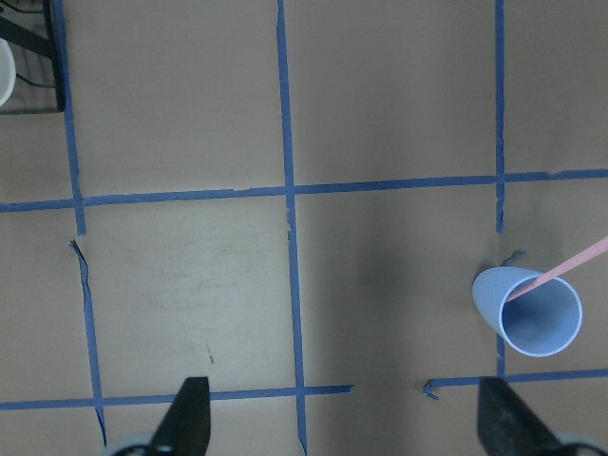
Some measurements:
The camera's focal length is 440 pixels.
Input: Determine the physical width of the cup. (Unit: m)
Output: About 0.078 metres
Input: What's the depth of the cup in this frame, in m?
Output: About 0.479 metres
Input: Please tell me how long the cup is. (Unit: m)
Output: About 0.110 metres
